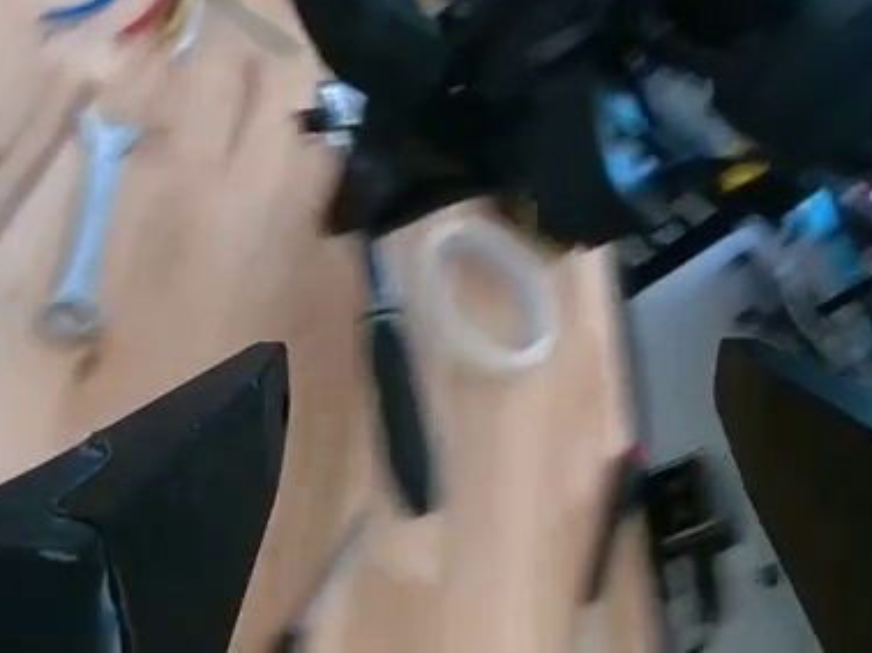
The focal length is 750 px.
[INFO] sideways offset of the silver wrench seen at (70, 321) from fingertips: Left 15cm.
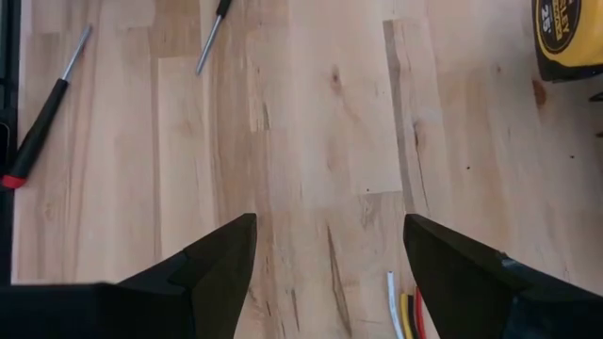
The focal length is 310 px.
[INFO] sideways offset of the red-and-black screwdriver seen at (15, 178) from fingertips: Left 27cm.
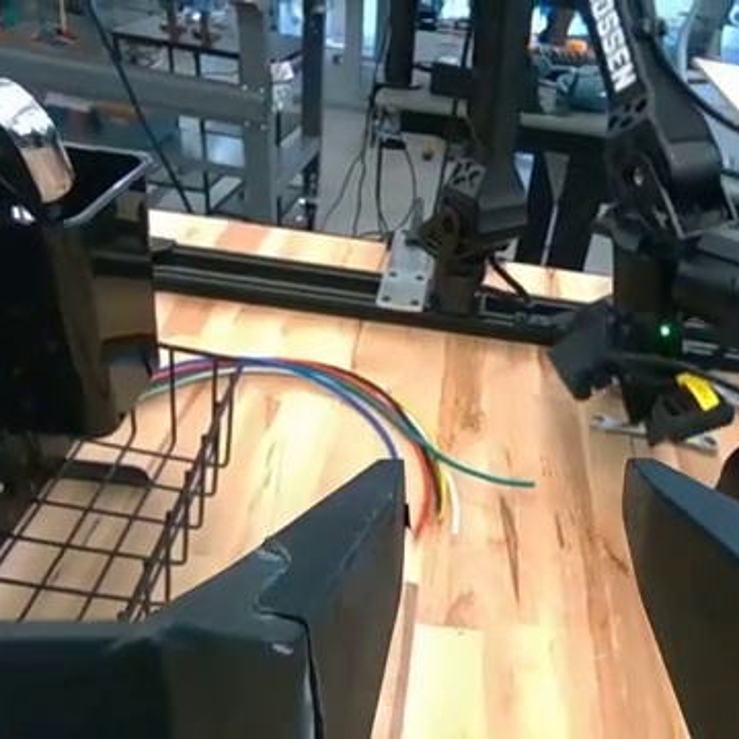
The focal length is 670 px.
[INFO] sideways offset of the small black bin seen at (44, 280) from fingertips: Left 20cm.
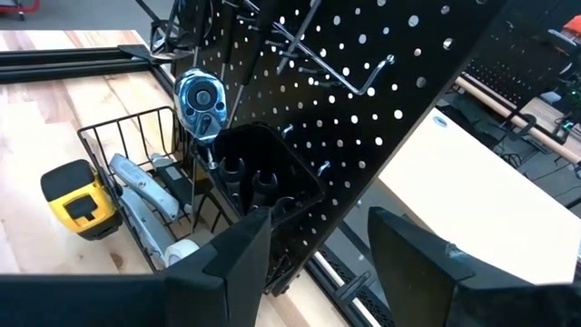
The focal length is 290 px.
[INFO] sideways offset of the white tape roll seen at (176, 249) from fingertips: Left 13cm.
